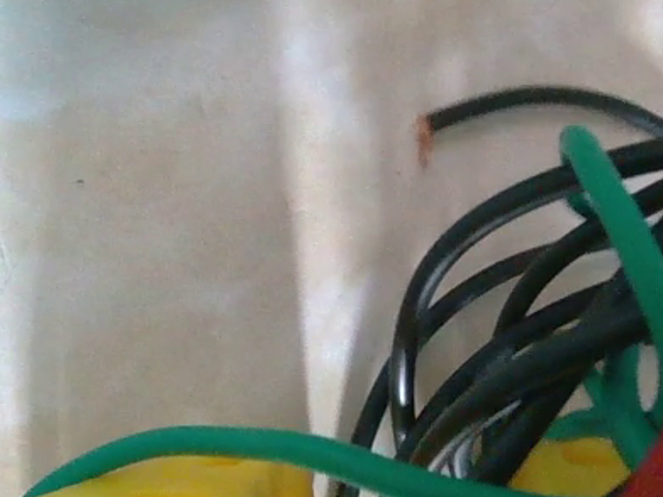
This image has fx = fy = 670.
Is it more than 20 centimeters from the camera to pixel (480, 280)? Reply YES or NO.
NO.
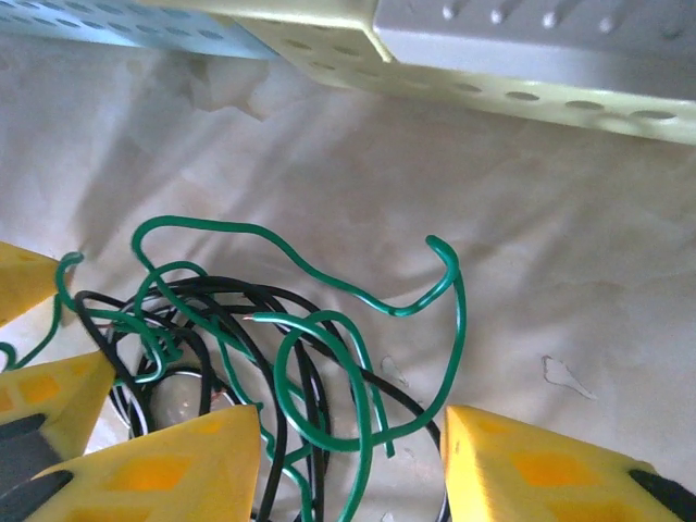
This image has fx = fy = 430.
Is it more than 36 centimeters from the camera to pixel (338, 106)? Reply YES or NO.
NO.
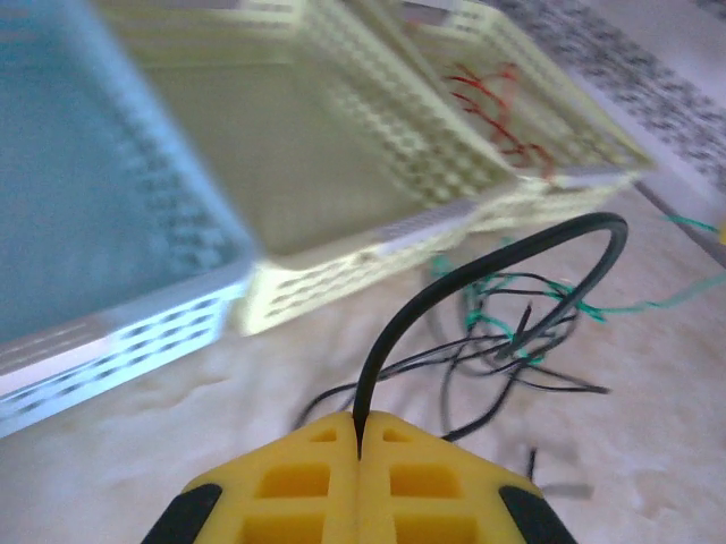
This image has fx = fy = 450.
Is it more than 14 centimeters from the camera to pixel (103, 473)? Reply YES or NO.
YES.
